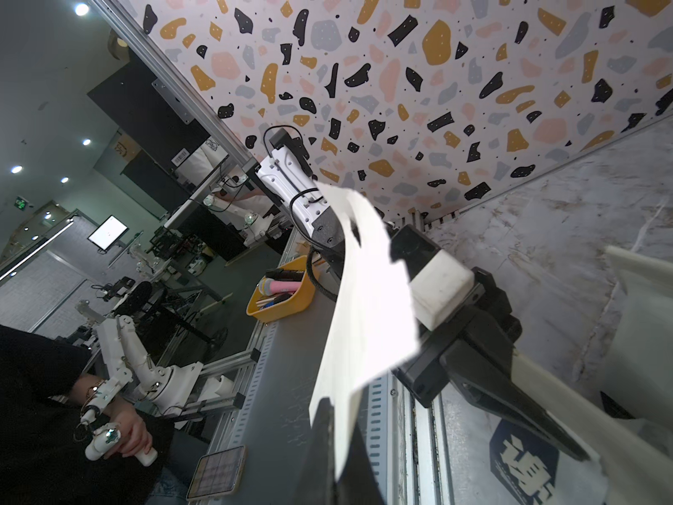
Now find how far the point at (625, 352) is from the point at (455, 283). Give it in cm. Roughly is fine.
17 centimeters.
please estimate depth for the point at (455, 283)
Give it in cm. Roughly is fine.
14 centimeters.
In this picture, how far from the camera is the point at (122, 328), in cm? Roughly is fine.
91 centimeters.
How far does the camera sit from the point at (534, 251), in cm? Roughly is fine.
48 centimeters.
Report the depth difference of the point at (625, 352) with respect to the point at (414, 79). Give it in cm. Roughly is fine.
-37 centimeters.
